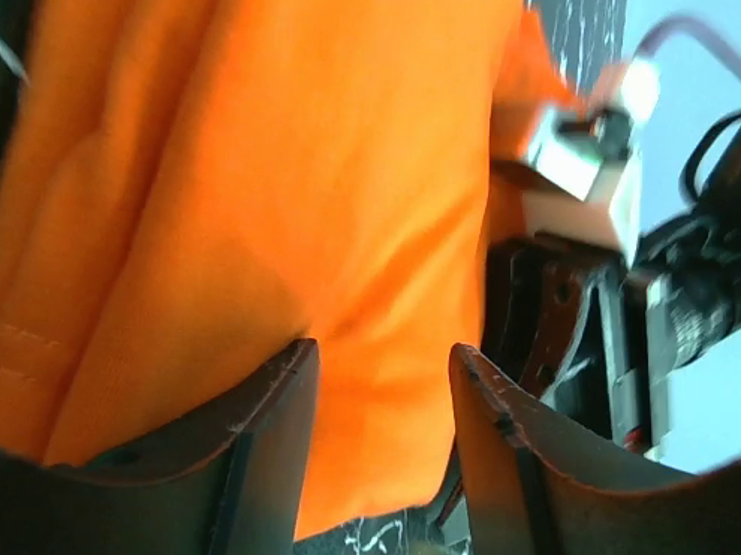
What distance lies between the orange cloth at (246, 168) and the tips of the gripper? (in inches) Leave out the unit. -> 2.4
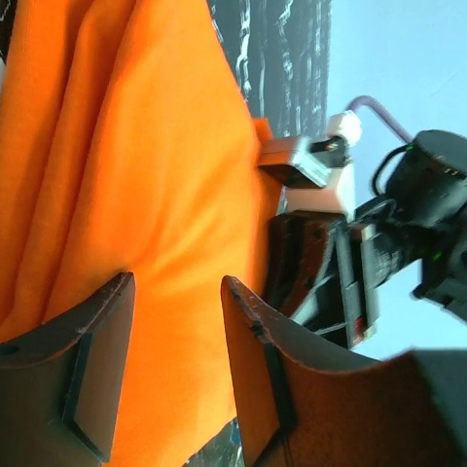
What distance lies between the orange cloth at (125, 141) and the tips of the gripper? (in inches) Leave out the unit. -> 2.3
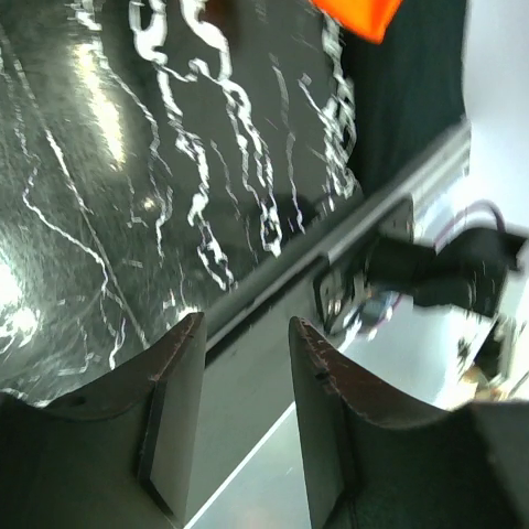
What distance lies between the orange cloth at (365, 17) and the tips of the gripper? (in inches) Leave out the unit. -> 8.7
